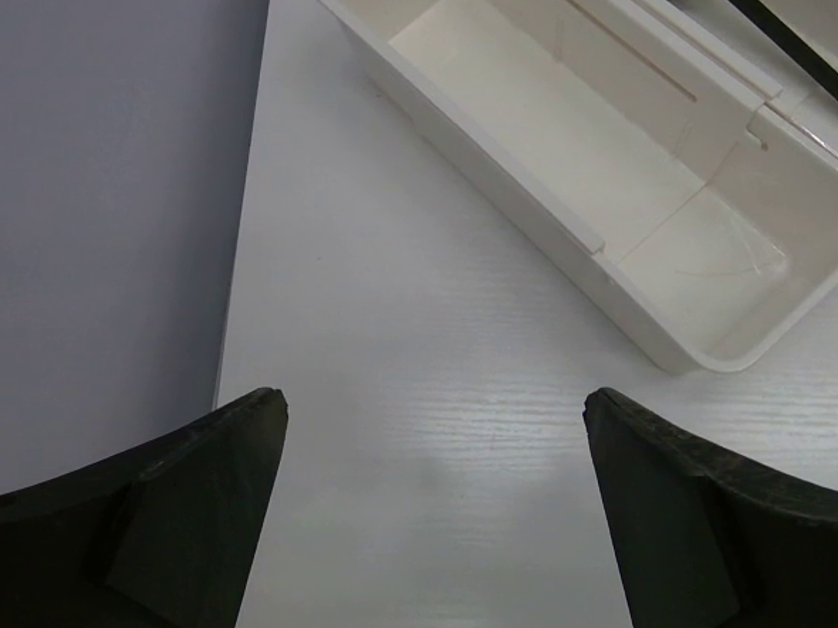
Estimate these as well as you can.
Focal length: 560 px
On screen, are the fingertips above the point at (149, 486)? yes
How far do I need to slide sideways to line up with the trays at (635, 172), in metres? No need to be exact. right 0.10 m
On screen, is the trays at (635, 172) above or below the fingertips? above
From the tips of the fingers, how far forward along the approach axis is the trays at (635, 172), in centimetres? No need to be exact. 16 cm
